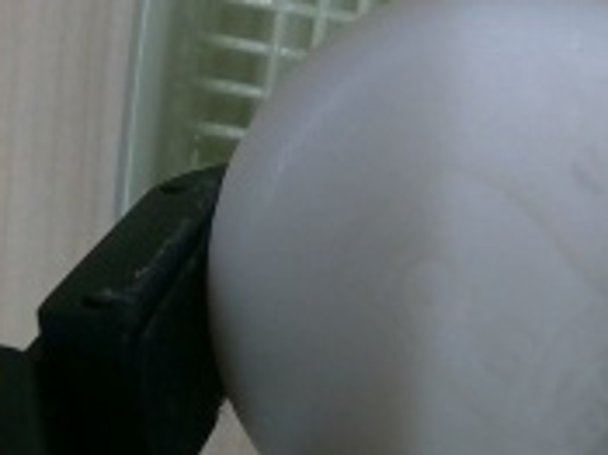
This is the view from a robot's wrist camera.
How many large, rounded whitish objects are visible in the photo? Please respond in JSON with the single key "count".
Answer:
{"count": 1}
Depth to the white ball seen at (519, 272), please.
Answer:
about 6.7 cm
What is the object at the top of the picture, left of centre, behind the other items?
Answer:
It is a pale green plastic basket or tray with a grid-patterned surface.
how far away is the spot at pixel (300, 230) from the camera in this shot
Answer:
about 7.2 cm
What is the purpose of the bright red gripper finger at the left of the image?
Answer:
The gripper finger is black, not red.
